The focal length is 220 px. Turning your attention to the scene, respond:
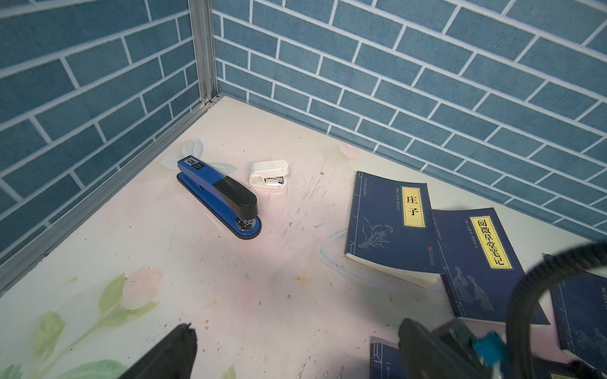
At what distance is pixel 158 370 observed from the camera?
6.3 cm

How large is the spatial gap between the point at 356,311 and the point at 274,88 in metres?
0.458

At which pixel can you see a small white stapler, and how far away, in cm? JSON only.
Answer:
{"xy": [268, 173], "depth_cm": 34.7}

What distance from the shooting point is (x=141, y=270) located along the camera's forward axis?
24.6 cm

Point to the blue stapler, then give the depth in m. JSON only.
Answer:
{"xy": [218, 197], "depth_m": 0.291}

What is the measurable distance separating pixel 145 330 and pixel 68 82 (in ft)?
0.986

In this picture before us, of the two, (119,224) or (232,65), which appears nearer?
(119,224)

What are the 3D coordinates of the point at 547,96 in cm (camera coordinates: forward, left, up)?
(39.2, -41.4, 14.8)

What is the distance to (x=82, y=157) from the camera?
31.2cm

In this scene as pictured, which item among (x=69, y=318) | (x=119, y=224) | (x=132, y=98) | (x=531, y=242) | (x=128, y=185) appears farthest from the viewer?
(x=531, y=242)

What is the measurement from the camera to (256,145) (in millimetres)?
427

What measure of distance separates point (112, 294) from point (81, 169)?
0.667ft

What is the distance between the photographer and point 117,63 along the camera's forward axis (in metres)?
0.324

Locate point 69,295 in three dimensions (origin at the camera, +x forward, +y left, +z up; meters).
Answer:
(0.216, 0.249, -0.105)

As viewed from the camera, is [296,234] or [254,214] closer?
[254,214]

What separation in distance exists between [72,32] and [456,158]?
0.671 m

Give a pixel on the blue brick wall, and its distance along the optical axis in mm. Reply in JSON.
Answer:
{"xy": [79, 96], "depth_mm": 287}

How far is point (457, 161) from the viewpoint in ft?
1.646

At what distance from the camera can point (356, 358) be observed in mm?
241

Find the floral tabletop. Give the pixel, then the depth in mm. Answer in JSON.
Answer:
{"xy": [228, 296], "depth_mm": 250}

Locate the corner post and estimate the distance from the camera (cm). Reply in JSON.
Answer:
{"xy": [202, 46], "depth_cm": 46.8}

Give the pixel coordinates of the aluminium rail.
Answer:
[95, 194]

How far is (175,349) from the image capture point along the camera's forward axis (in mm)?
73
